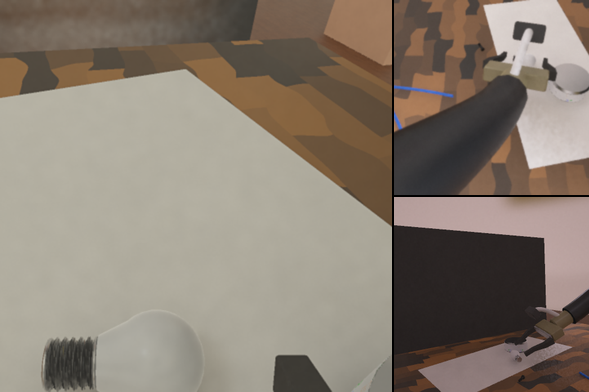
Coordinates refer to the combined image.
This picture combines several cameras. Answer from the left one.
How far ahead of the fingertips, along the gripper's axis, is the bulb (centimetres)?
About 1.2cm.
